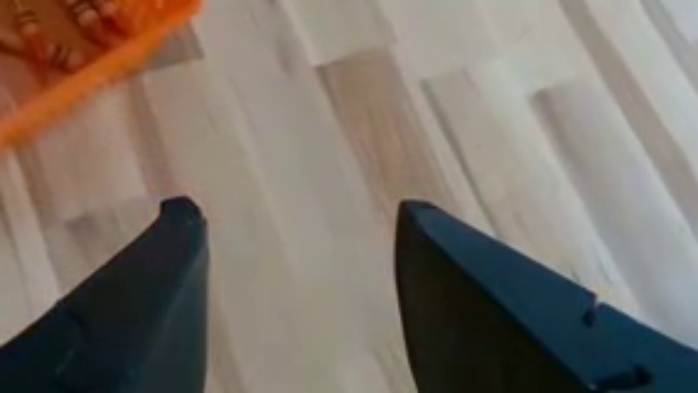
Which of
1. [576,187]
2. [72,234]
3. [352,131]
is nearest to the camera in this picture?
[72,234]

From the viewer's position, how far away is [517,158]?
36.8cm

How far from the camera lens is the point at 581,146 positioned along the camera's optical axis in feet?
1.245

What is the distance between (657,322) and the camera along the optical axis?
0.365m

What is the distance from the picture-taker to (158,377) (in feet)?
0.221

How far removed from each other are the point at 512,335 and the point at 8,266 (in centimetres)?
25.7

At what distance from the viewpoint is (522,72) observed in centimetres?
38.2

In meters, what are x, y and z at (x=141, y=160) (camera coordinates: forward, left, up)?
(0.315, 0.084, 0.014)

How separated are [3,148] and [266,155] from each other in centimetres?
10.6

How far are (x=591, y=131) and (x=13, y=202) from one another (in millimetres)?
257

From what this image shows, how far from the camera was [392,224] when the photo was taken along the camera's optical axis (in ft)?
1.118

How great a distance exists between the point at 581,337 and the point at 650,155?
0.339m

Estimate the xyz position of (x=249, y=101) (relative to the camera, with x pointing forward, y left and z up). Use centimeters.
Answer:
(33.7, 4.3, 4.1)

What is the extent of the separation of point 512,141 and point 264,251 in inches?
4.96

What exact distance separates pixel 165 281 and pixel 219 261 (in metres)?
0.239

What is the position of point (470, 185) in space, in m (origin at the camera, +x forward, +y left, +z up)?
(0.357, -0.051, 0.006)

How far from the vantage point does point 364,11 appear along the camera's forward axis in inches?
14.44

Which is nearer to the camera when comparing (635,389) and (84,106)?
(635,389)

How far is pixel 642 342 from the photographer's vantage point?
0.240 ft

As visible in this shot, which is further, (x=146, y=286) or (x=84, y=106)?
(x=84, y=106)

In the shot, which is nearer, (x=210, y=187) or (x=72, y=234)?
(x=72, y=234)

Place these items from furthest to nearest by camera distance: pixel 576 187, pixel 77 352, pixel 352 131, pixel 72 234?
pixel 576 187, pixel 352 131, pixel 72 234, pixel 77 352

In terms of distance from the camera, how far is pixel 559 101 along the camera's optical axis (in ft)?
1.257
